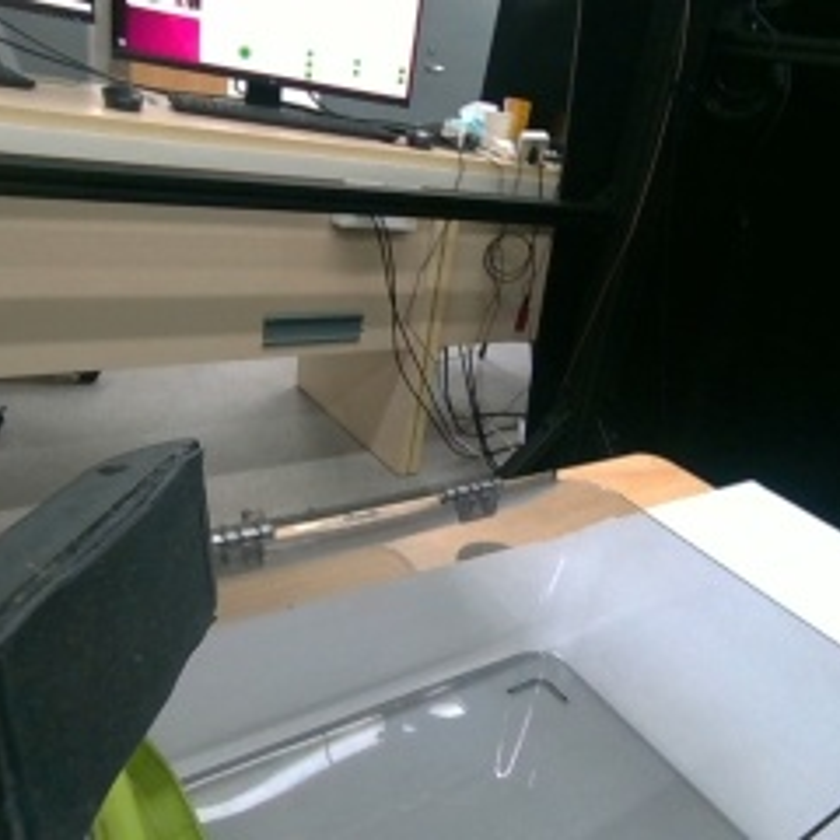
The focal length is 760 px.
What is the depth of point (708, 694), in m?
0.31
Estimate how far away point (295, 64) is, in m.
1.59
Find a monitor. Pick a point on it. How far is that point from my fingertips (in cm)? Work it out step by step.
Where the fingertips would meet: at (553, 470), depth ~ 11.4 cm
Monitor: at (323, 43), depth ~ 159.4 cm
Forward = object depth - fingertip depth = 159.4 - 11.4 = 148.0 cm
Right of the fingertips ~ -35.8 cm
Down from the fingertips ~ -80.0 cm
Straight-line distance = sqrt(forward**2 + right**2 + down**2) = sqrt(148.0**2 + (-35.8)**2 + (-80.0)**2) = 172.0 cm
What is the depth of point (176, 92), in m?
1.53
